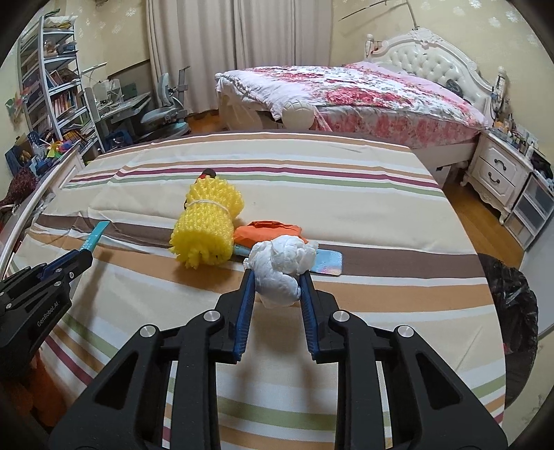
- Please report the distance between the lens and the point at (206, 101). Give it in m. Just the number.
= 2.344
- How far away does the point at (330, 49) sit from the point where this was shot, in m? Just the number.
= 2.308
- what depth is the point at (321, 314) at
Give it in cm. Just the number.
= 7.9
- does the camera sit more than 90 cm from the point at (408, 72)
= Yes.
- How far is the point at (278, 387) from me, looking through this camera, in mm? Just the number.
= 104
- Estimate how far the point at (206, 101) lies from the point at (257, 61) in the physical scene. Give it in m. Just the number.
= 0.856
